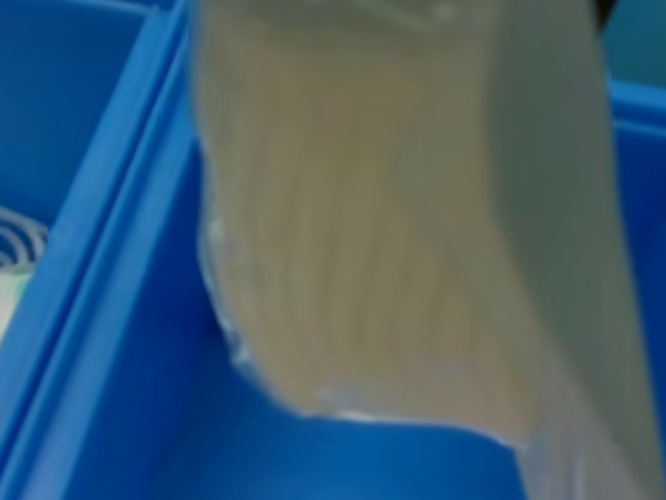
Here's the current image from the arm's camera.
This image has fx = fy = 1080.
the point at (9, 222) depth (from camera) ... 37.0 cm.
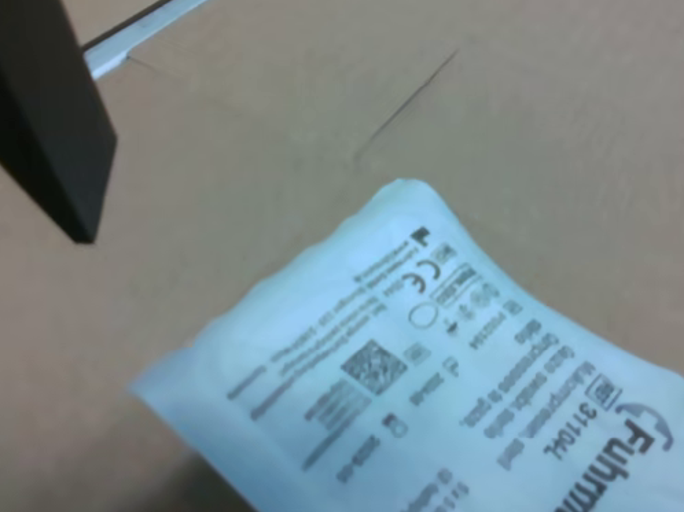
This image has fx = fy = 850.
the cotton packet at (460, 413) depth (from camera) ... 13.9 cm.
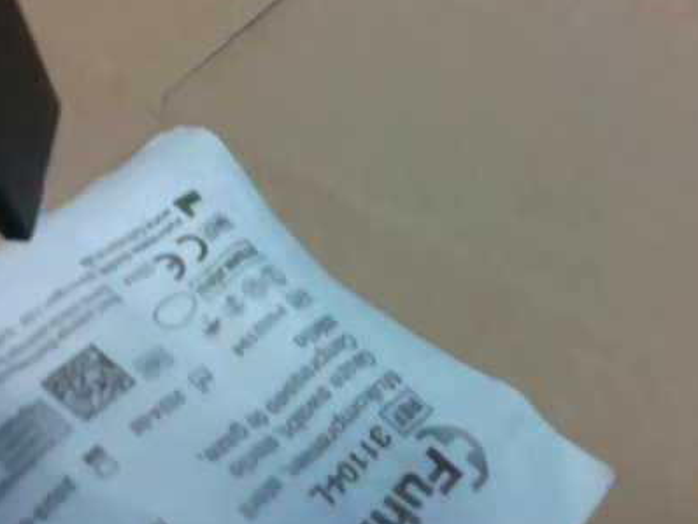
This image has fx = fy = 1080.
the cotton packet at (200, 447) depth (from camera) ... 13.5 cm.
